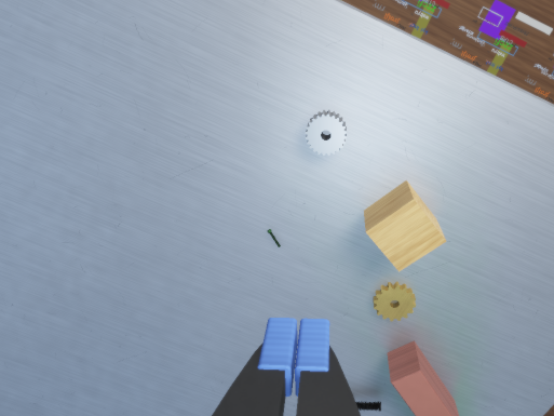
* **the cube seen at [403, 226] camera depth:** 396 mm
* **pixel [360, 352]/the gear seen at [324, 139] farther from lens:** Pixel [360, 352]
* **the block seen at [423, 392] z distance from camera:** 465 mm
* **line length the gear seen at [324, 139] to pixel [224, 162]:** 105 mm
